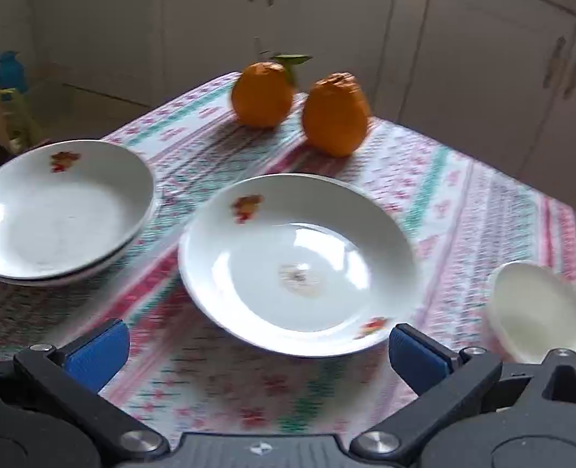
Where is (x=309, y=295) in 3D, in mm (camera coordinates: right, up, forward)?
(17, -48, 311)

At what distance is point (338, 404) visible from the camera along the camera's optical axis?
0.812ft

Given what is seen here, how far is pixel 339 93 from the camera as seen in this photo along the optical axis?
40.6 cm

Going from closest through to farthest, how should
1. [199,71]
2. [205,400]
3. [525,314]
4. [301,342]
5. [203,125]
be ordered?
[205,400], [301,342], [525,314], [203,125], [199,71]

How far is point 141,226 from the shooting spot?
293 millimetres

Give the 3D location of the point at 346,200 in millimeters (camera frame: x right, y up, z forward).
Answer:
(52, 30, 359)

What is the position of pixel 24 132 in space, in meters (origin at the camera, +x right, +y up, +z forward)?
(-0.853, 0.332, 1.085)

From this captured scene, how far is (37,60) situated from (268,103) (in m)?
1.674

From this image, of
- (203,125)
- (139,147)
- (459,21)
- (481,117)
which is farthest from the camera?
(481,117)

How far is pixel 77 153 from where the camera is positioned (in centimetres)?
36.1

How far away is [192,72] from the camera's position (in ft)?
4.129

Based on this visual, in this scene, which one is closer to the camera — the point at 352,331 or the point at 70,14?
the point at 352,331

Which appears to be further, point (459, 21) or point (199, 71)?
point (199, 71)

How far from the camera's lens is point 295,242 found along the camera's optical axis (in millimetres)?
349

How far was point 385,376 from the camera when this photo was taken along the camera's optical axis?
266 millimetres

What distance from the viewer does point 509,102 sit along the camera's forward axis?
88.3 cm

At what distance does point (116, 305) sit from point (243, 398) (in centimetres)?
11.8

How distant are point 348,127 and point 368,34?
681 millimetres

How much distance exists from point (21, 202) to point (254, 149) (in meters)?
0.258

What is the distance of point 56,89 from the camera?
1525 millimetres

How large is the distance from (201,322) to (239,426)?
8.3 cm

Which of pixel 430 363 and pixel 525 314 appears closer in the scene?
pixel 430 363

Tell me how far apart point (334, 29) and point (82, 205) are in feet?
2.879
